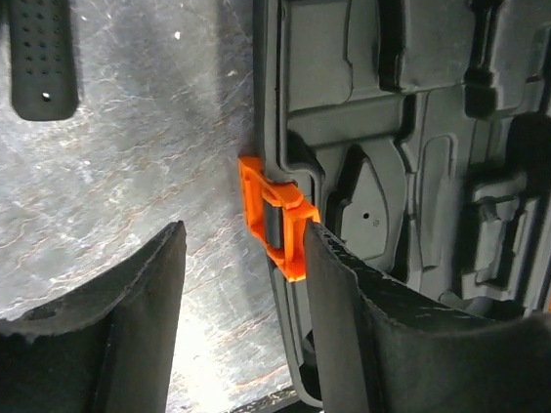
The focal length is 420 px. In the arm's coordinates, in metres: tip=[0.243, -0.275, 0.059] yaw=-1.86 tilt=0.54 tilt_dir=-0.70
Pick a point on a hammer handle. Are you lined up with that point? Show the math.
Hammer handle: pixel (39, 32)
Where the gripper would land: (219, 181)
Offset right in the image ≈ -0.061 m
Offset up in the image ≈ 0.066 m
Image right, in the arm's axes = (cos(yaw), sin(yaw)) = (cos(-1.86), sin(-1.86)) = (-0.285, -0.958)
Image up, in the arm's axes = (-sin(yaw), cos(yaw)) = (0.958, -0.285)
Move = offset right * image right + offset up * image up = -0.061 * (-0.285, -0.958) + 0.066 * (0.958, -0.285) = (0.081, 0.040) m
Target = tip + move = (0.243, -0.275) + (0.081, 0.040) = (0.324, -0.235) m
Length of the move = sqrt(0.081^2 + 0.040^2) = 0.090 m
Lined up (within 0.02 m)? 0.090 >= 0.02, so no
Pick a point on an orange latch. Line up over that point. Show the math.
Orange latch: pixel (276, 216)
Where the gripper would land: (219, 181)
Offset right in the image ≈ 0.016 m
Offset up in the image ≈ -0.002 m
Image right, in the arm's axes = (cos(yaw), sin(yaw)) = (cos(-1.86), sin(-1.86)) = (-0.285, -0.958)
Image up, in the arm's axes = (-sin(yaw), cos(yaw)) = (0.958, -0.285)
Move = offset right * image right + offset up * image up = 0.016 * (-0.285, -0.958) + (-0.002) * (0.958, -0.285) = (-0.006, -0.015) m
Target = tip + move = (0.243, -0.275) + (-0.006, -0.015) = (0.237, -0.290) m
Length of the move = sqrt((-0.006)^2 + (-0.015)^2) = 0.016 m
Already lined up (within 0.02 m)? 0.016 < 0.02, so yes
